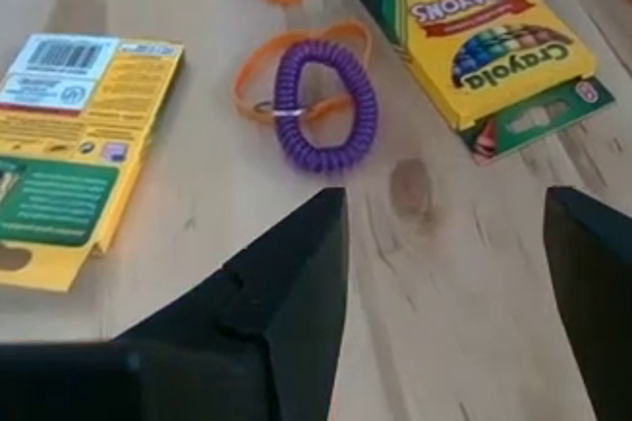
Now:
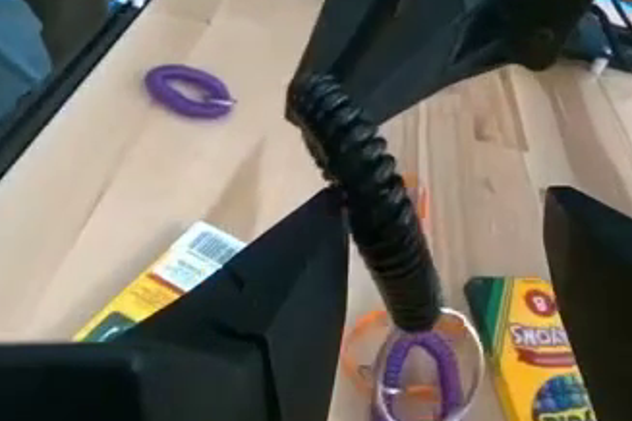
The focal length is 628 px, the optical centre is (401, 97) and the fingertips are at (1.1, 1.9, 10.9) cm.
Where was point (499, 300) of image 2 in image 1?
out of view
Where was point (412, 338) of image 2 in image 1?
[304, 53]
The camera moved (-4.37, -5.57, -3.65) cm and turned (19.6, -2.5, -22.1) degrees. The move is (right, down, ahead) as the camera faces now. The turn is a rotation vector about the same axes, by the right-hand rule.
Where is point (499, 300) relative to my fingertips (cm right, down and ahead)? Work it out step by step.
In image 1: out of view, so can't triangulate
Depth ≈ 33.5 cm
Right of the camera = (x − centre x) × depth / focal length = (499 − 401) × 33.5 / 628 = 5.2 cm
Down from the camera = (y − centre y) × depth / focal length = (300 − 97) × 33.5 / 628 = 10.8 cm
From the fingertips = (right, down, depth) − fingertips = (5.2, 10.8, 33.5) − (1.1, 1.9, 10.9) = (4.1, 8.9, 22.6) cm
Between the fingers? no
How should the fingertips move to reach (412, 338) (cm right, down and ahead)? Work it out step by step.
In image 1: (304, 53)
Lens distortion: small
With the camera's turn undone = (304, 53) rotated by (-19.6, 2.5, 22.1) degrees = (312, 237)
Disparity in y = 237 − 338 = -101 px
Pixels from centre = 237 − 97 = 140 px
Depth = (focal length × move down − pixels from centre × move ahead) / disparity = (628 × (-5.57) − 140 × (-3.65)) / (-101) = (-3497.96 − (-511)) / (-101) = -2986.96 / (-101) = 29.6 cm
Right of the camera = (x − centre x) × depth / focal length = (412 − 401) × 29.6 / 628 = 0.5 cm
Down from the camera = (y − centre y) × depth / focal length = (338 − 97) × 29.6 / 628 = 11.4 cm
From the fingertips = (right, down, depth) − fingertips = (0.5, 11.4, 29.6) − (1.1, 1.9, 10.9) = (-0.6, 9.5, 18.7) cm
Between the fingers? no
